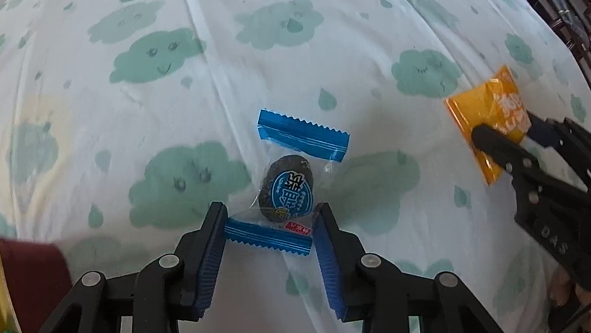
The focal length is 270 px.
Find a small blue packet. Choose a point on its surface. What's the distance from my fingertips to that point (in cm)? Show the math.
Where the fingertips would meet: at (269, 211), depth ≈ 13.1 cm
Small blue packet: at (305, 153), depth ≈ 11.7 cm
Ahead = object depth − fingertip depth = 11.7 − 13.1 = -1.4 cm
Right of the fingertips ≈ 1.6 cm
Down from the fingertips ≈ -3.0 cm
Straight-line distance = √(ahead² + right² + down²) = √((-1.4)² + 1.6² + (-3.0)²) = 3.7 cm
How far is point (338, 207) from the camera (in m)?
0.131
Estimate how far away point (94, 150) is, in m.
0.136
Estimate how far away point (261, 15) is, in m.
0.177
